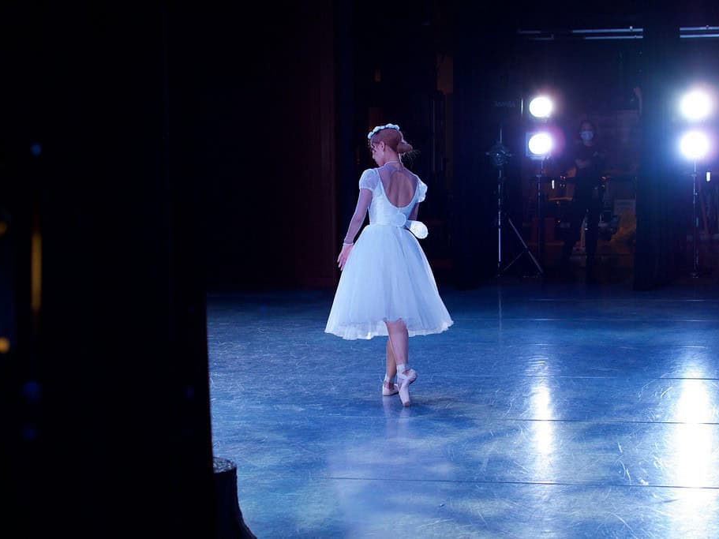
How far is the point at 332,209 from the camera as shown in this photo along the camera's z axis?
33.2ft

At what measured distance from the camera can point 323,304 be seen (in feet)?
29.2

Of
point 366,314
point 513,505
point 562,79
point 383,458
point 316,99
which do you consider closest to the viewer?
point 513,505

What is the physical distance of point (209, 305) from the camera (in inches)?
355

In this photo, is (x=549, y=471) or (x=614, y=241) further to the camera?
(x=614, y=241)

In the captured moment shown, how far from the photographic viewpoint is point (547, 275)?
447 inches

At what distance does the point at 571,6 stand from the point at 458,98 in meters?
7.17

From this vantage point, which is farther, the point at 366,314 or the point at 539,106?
the point at 539,106

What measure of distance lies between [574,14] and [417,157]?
17.6 feet

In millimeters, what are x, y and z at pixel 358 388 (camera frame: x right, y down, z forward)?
(-4, 649, 5094)

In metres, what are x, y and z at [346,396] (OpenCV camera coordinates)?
(-0.07, 0.66, 4.89)

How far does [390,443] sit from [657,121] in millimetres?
6774

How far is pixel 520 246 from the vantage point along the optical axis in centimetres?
1165

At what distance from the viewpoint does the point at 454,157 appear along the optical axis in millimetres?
10168

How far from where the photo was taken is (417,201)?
502 centimetres

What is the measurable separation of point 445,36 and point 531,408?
9446 mm

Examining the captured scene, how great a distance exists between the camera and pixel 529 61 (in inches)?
702

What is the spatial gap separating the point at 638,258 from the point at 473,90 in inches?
101

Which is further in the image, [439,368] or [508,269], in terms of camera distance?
[508,269]

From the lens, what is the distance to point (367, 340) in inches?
266

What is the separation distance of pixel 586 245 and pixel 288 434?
8.46 meters

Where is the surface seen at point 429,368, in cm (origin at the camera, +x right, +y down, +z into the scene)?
(43, 61, 573)

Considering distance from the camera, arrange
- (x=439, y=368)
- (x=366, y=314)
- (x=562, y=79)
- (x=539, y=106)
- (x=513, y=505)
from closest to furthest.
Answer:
(x=513, y=505), (x=366, y=314), (x=439, y=368), (x=539, y=106), (x=562, y=79)
